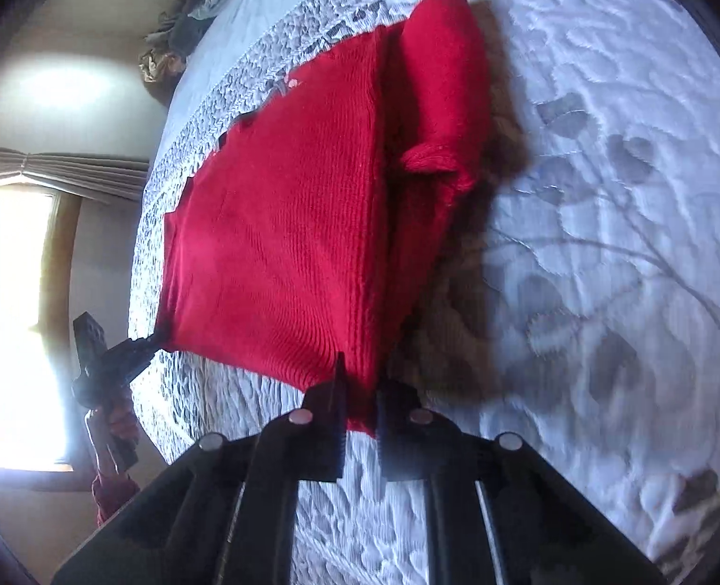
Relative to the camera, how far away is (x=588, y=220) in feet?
0.264

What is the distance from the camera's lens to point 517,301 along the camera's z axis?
101 millimetres

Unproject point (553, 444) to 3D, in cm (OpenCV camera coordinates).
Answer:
(7.4, 5.8, 8.1)

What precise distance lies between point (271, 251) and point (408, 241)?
103mm

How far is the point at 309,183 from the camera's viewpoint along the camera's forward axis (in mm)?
158

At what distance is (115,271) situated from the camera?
1040 mm

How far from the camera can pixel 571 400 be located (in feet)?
0.260

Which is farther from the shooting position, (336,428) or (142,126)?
(142,126)

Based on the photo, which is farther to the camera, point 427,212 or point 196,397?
point 196,397

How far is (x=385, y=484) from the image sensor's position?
0.129 m

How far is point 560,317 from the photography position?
3.44 inches

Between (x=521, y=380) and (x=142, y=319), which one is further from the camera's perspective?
(x=142, y=319)

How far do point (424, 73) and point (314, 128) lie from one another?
3.14 inches

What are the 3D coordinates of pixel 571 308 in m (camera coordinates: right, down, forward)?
(0.076, 0.006, 0.084)

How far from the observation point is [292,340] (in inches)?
6.46

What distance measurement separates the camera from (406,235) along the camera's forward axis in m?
0.115

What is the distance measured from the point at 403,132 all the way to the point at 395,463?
0.433 feet

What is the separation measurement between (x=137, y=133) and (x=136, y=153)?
144 millimetres

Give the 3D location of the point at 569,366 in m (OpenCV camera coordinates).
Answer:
(0.076, 0.027, 0.082)

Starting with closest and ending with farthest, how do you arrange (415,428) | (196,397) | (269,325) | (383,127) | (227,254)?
(415,428) < (383,127) < (269,325) < (227,254) < (196,397)

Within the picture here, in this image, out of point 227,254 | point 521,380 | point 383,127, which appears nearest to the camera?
point 521,380

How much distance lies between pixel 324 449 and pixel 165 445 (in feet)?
1.935

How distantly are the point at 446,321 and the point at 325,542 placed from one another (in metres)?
0.187
